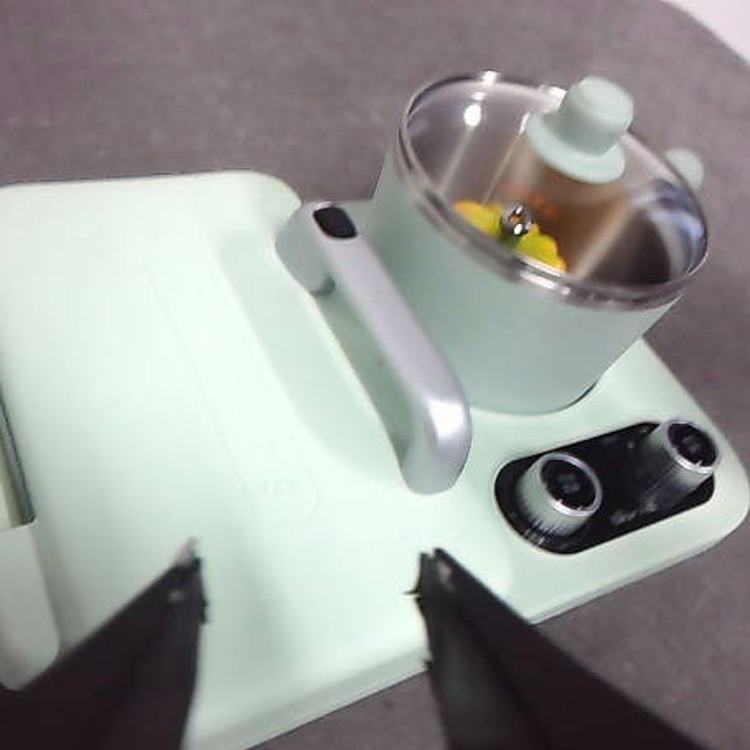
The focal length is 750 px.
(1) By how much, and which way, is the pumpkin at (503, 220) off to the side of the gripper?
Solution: For the pumpkin at (503, 220): 9.0 centimeters to the right.
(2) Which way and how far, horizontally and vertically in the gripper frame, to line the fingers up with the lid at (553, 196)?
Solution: In the end effector's frame, pointing the fingers straight at the lid at (553, 196) calls for a shift of 11.2 centimeters to the right and 3.5 centimeters up.
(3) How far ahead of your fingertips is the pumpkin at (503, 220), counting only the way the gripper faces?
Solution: Approx. 26.6 centimeters.
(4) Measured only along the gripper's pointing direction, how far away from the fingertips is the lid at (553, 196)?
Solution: Estimated 26.5 centimeters.
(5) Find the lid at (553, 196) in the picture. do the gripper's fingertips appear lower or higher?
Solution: The gripper's fingertips are lower in the picture.
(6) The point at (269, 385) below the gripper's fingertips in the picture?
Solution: No.
